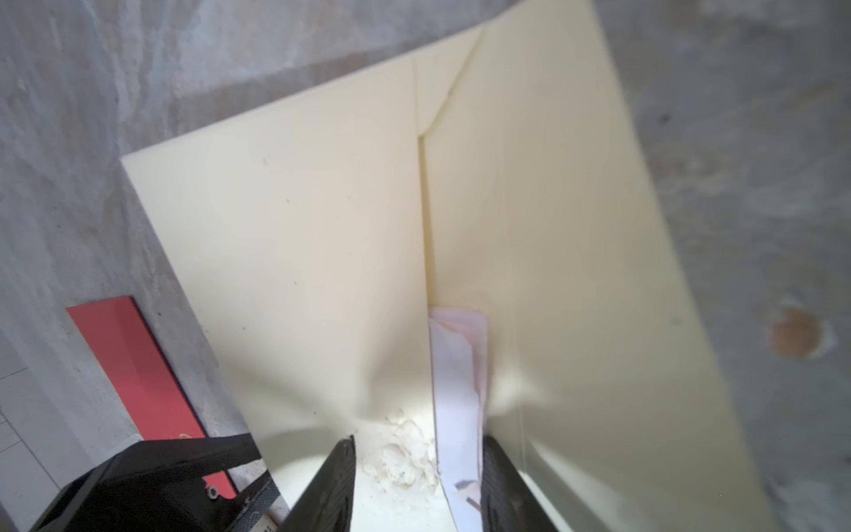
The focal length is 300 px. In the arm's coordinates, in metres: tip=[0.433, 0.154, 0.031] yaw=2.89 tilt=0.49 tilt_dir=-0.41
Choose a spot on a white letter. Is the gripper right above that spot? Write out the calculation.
White letter: at (455, 391)
Going straight down, the gripper lands at: (416, 439)
Offset right in the image: about 0.012 m
Offset up in the image: about 0.023 m
Image right, in the arm's axes = (cos(yaw), sin(yaw)) = (cos(2.89), sin(2.89)) = (-0.969, 0.249)
Image up, in the arm's axes = (-sin(yaw), cos(yaw)) = (-0.249, -0.969)
Move = offset right * image right + offset up * image up = 0.012 * (-0.969, 0.249) + 0.023 * (-0.249, -0.969) = (-0.017, -0.019) m
Target = tip + move = (0.433, 0.154) + (-0.017, -0.019) = (0.416, 0.135) m
Length of the move = sqrt((-0.017)^2 + (-0.019)^2) = 0.025 m
Lined up (within 0.02 m)? 0.025 >= 0.02, so no
